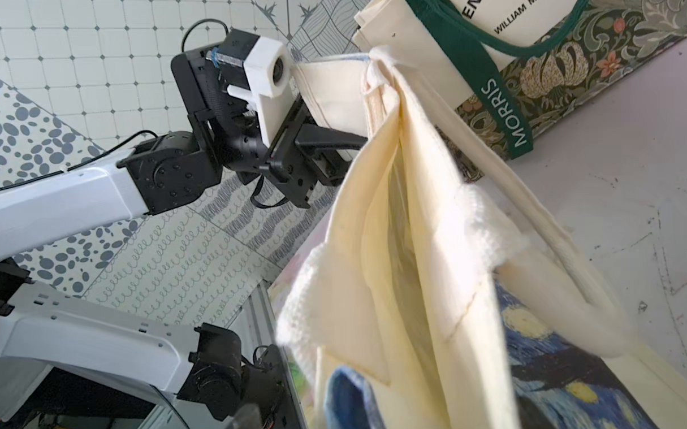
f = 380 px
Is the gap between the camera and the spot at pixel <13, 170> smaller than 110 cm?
yes

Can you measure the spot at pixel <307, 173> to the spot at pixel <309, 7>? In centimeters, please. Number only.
50.2

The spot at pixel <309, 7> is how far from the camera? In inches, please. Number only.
28.7

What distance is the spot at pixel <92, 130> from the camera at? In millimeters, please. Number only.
677

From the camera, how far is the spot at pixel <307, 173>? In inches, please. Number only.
14.0

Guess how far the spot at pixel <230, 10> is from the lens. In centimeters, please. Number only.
68.7

